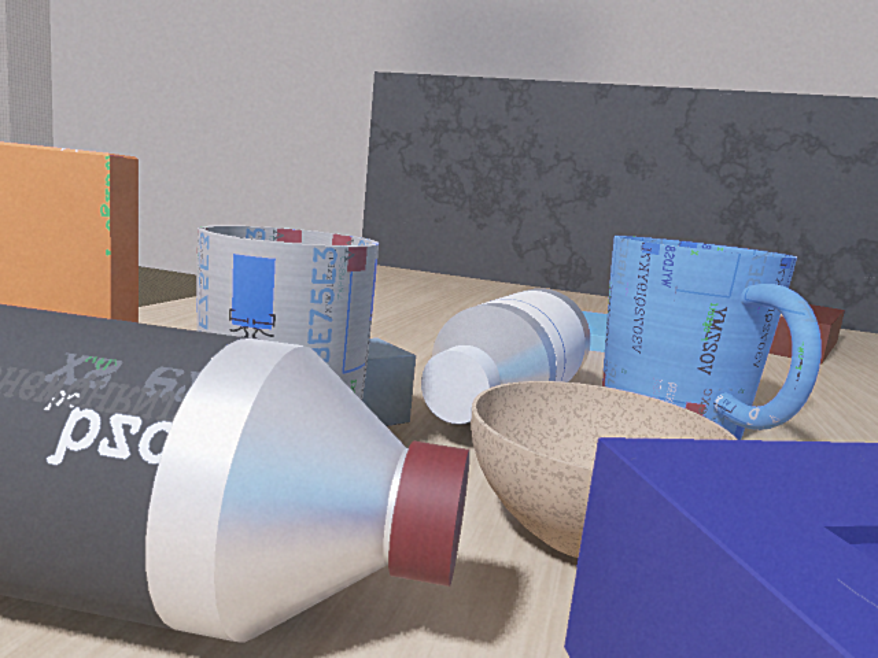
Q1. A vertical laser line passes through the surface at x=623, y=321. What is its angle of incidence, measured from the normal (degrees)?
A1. 86

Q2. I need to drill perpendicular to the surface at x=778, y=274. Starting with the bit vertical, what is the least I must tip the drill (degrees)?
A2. 87

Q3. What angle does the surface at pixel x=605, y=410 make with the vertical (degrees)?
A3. 12

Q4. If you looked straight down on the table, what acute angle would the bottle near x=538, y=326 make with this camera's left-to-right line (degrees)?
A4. 65

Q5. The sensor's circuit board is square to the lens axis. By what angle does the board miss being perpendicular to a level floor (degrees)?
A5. 12

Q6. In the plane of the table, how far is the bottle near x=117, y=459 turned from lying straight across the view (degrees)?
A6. 9

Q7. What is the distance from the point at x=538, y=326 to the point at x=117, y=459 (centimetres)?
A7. 19.7

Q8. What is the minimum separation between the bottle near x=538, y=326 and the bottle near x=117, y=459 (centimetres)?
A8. 8.3

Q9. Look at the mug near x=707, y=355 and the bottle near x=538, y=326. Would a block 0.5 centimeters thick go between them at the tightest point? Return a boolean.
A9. True

